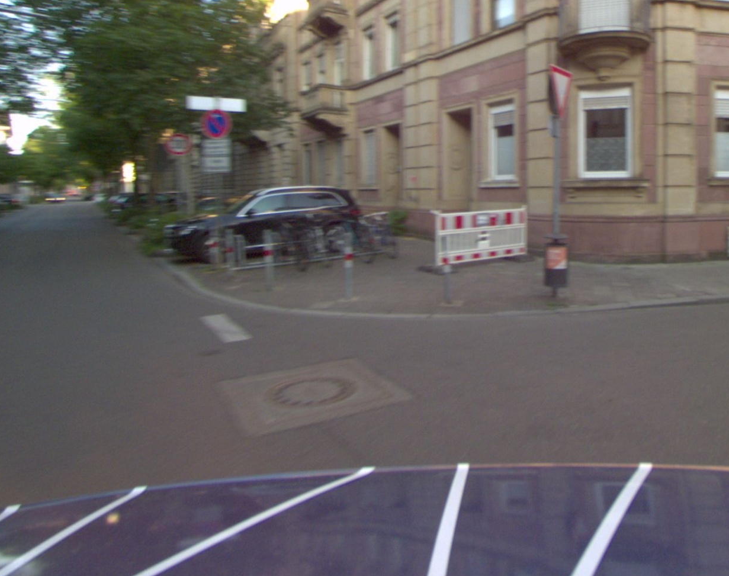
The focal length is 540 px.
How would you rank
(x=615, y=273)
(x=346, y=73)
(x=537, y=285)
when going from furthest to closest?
(x=346, y=73)
(x=615, y=273)
(x=537, y=285)

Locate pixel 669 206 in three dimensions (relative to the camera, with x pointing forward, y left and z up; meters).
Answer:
(9.40, -5.88, 1.48)

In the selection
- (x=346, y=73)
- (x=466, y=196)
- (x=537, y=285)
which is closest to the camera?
(x=537, y=285)

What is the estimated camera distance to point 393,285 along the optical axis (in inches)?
378

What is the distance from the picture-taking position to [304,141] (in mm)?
23777

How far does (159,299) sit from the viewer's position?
9761 millimetres

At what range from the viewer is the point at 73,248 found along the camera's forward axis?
752 inches

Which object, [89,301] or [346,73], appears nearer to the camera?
[89,301]

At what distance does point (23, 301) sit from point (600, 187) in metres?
10.1

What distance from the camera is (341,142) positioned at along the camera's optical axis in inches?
791

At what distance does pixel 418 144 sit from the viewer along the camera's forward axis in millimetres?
15005

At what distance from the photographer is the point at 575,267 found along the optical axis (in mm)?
10068

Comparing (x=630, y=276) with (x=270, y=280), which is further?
(x=270, y=280)

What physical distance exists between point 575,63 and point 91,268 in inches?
469

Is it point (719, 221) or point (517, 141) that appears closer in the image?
point (719, 221)

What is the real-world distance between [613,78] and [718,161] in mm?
2963

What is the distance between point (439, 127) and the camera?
46.2 feet

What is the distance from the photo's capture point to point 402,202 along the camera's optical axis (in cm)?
1622

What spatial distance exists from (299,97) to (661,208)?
18311 millimetres

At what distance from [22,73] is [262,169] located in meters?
12.1

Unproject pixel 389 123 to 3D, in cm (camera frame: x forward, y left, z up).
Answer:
(1660, -85, 517)

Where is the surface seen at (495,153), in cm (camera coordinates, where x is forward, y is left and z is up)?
(1432, -373, 373)

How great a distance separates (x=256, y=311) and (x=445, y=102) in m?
8.19
